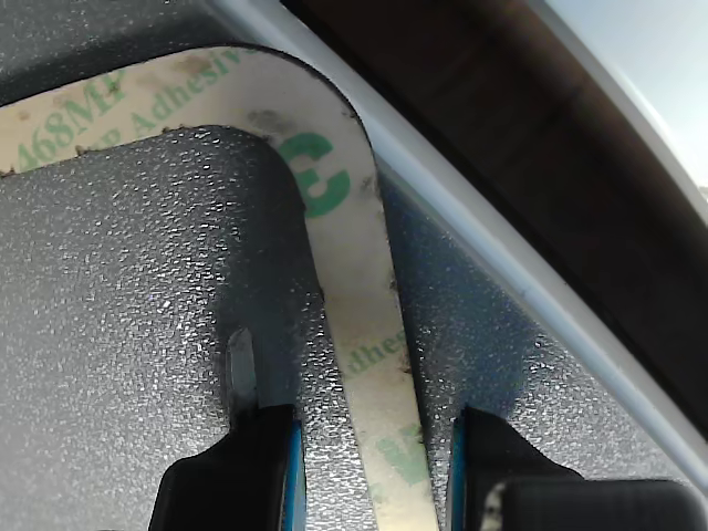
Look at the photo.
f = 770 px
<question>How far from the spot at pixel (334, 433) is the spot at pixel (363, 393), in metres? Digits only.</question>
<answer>0.012</answer>
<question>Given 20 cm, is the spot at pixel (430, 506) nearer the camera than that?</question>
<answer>Yes</answer>
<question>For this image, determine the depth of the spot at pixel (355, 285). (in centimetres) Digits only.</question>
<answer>11.1</answer>
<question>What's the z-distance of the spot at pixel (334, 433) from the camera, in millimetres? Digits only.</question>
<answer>127</answer>
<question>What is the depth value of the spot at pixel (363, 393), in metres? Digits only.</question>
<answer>0.119</answer>
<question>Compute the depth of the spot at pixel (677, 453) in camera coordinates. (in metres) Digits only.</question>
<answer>0.135</answer>
